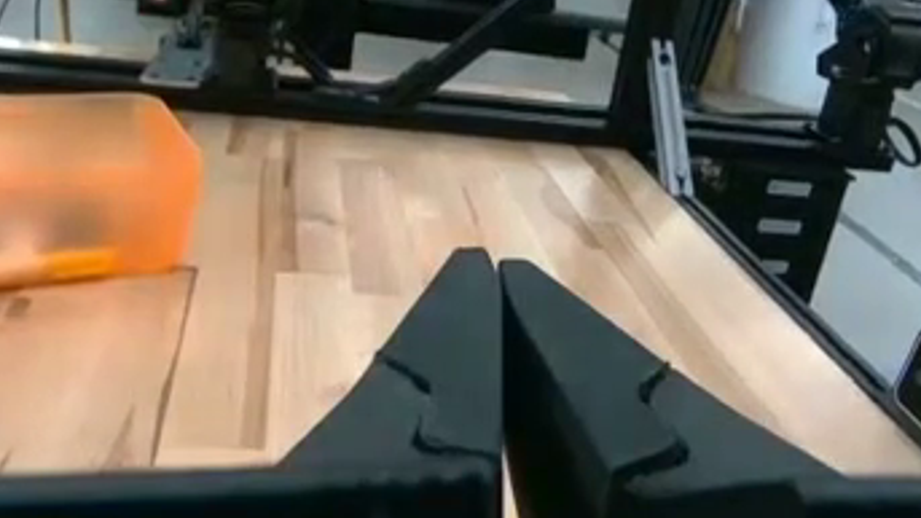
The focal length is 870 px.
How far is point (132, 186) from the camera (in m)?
0.448
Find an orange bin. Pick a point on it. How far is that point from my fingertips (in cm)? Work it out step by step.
Where the fingertips would meet: pixel (507, 296), depth ≈ 11.0 cm
Orange bin: pixel (4, 191), depth ≈ 42.2 cm
Forward = object depth − fingertip depth = 42.2 − 11.0 = 31.2 cm
Right of the fingertips ≈ -21.6 cm
Down from the fingertips ≈ 0.4 cm
Straight-line distance = √(forward² + right² + down²) = √(31.2² + (-21.6)² + 0.4²) = 37.9 cm
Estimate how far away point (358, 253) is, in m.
0.525
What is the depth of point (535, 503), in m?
0.081
